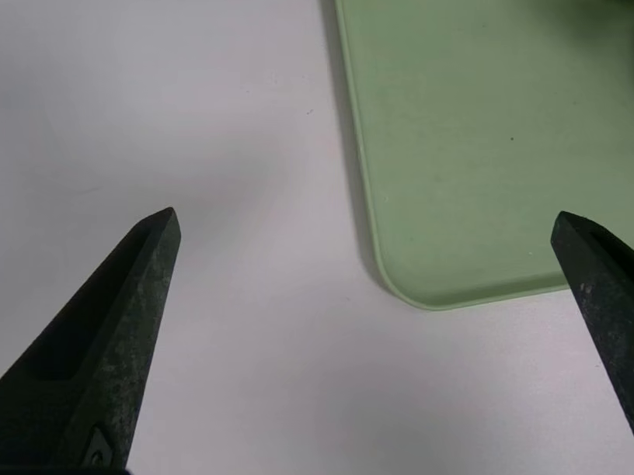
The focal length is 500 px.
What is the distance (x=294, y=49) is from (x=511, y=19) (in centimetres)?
12.4

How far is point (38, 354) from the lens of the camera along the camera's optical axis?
0.08 m

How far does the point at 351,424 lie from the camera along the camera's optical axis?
0.28m

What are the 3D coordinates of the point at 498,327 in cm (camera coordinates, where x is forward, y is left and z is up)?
(28.2, -10.3, -5.1)

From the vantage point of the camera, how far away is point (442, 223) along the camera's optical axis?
0.28 m

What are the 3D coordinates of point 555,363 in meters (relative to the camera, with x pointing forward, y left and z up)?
(0.283, -0.137, -0.073)

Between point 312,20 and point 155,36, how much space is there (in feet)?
0.29

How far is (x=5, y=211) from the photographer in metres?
0.28

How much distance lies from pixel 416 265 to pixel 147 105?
6.81 inches

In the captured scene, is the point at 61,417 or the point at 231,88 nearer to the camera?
the point at 61,417

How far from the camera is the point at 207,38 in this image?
279mm

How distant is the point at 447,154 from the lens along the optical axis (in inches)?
11.00

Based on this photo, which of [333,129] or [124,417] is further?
[333,129]

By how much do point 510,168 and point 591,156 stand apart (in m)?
0.05

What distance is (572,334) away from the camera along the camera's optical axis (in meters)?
0.28

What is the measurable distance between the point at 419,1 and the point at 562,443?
0.27 metres

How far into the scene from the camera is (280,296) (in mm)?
280

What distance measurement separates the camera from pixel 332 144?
280mm

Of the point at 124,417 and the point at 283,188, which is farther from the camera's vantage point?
the point at 283,188

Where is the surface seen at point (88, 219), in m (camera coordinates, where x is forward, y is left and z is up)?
(0.277, 0.126, 0.010)

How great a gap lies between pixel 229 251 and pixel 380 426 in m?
0.13
